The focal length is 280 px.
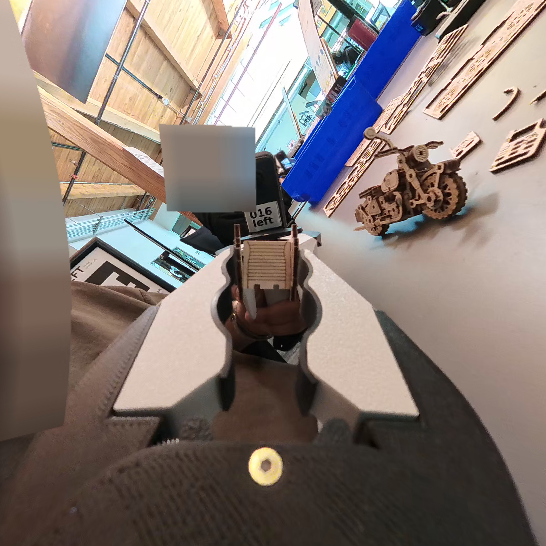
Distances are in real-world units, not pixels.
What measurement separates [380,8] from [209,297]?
5833mm

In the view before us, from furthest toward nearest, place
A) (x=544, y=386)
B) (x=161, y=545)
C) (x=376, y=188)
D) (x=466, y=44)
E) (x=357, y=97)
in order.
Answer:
(x=357, y=97)
(x=466, y=44)
(x=376, y=188)
(x=544, y=386)
(x=161, y=545)

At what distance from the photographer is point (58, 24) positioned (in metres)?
1.940

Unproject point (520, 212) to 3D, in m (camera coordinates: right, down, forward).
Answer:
(0.142, -0.034, 0.162)

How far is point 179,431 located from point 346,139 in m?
0.751

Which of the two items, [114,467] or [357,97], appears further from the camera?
[357,97]

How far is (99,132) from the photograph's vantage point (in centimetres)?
197.8

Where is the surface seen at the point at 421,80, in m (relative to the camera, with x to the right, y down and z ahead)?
(0.255, -0.329, 0.482)

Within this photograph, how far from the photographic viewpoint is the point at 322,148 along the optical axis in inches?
27.01

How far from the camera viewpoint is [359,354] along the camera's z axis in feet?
0.252

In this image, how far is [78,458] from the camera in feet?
0.175

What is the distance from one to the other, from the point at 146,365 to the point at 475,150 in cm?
29.3

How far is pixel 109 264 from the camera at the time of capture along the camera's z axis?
0.834 meters

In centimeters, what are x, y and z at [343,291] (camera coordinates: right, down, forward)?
(2.6, 0.7, 10.2)

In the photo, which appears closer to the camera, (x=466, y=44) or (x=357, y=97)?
(x=466, y=44)

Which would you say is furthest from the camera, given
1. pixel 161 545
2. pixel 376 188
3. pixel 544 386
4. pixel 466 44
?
pixel 466 44

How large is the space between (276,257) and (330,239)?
0.321m

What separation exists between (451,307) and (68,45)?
2922mm

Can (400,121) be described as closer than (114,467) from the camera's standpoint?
No

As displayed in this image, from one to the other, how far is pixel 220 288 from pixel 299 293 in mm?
166

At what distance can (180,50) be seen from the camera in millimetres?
4775

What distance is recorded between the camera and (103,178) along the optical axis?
4.849 metres

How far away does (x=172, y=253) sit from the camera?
1013 millimetres
